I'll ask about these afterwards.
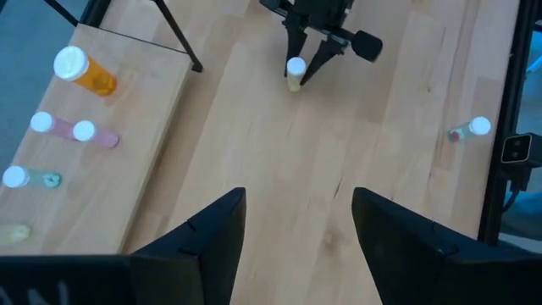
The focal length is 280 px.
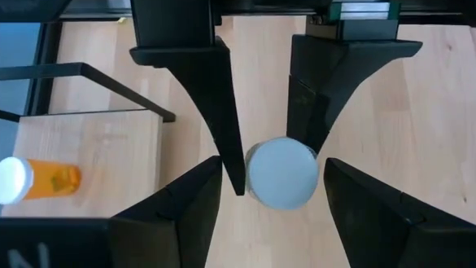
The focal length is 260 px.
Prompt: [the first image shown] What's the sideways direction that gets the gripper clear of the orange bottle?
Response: Right

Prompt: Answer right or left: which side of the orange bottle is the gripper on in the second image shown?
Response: Right

